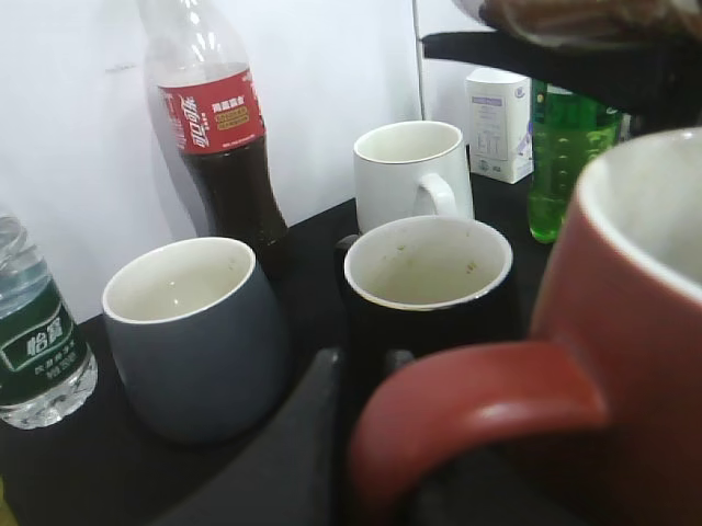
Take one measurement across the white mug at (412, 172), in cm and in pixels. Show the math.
Real size ≈ 8.0 cm
Edge pixels: (355, 181), (467, 165)
Size in pixels = √((467 − 355)² + (181 − 165)²) = 113 px
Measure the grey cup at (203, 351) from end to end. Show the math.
Real size ≈ 10.9 cm
Edge pixels: (163, 247), (235, 435)
Size in pixels = √((235 − 163)² + (435 − 247)²) = 201 px
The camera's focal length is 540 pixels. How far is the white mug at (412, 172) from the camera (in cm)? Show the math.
Distance from the camera = focal length × real size / size in pixels = 540 × 8.0 / 113 = 38.2 cm
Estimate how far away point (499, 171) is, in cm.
49.5
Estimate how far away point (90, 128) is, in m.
0.363
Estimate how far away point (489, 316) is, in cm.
23.5
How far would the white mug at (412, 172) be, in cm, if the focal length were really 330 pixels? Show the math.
Distance from the camera = focal length × real size / size in pixels = 330 × 8.0 / 113 = 23.4 cm
